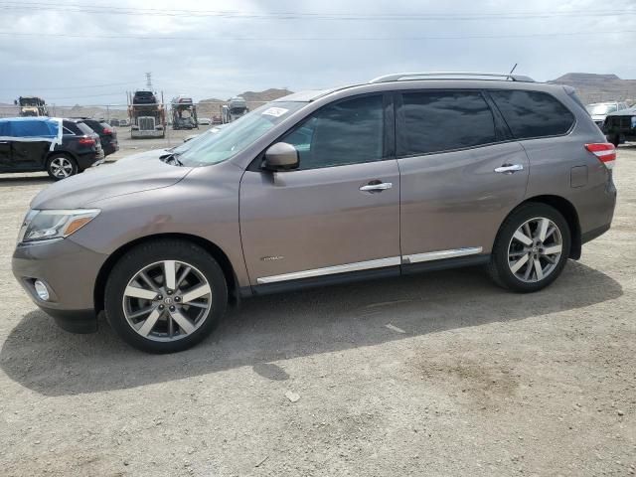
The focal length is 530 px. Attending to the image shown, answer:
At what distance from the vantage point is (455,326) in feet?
13.1

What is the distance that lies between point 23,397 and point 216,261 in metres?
1.40

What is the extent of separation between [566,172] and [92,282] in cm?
380

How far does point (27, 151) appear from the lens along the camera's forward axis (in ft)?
42.6

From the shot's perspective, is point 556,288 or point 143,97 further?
point 143,97

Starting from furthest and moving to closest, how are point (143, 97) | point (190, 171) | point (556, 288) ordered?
1. point (143, 97)
2. point (556, 288)
3. point (190, 171)

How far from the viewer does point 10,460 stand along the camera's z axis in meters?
2.58

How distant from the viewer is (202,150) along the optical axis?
420 cm

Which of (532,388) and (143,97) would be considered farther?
(143,97)

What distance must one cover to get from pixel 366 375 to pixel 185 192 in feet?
5.50

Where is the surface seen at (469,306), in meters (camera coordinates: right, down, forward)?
(1.25, 0.56, 4.36)

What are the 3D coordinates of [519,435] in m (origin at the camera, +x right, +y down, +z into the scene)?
(1.02, 1.00, 2.69)

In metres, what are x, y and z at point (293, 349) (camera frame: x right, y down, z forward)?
(-0.17, 0.77, 3.67)

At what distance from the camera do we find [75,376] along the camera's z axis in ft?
11.1

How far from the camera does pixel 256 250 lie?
369cm

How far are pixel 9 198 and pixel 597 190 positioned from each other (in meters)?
10.5

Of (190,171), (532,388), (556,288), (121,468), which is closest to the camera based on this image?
(121,468)

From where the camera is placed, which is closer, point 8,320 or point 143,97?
point 8,320

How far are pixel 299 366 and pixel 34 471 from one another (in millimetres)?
1554

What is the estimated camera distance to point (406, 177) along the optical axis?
3988 mm

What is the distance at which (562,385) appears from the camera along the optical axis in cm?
315

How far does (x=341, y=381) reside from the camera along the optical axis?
323 cm

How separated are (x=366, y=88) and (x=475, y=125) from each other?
0.98m
